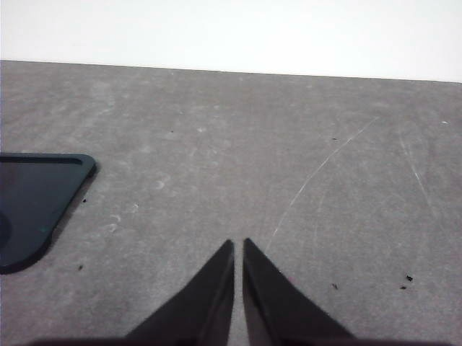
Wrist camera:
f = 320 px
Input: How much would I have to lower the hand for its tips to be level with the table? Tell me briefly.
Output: The tips are 11.6 cm up.
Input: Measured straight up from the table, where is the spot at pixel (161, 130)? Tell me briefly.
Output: It's 0.0 cm up.
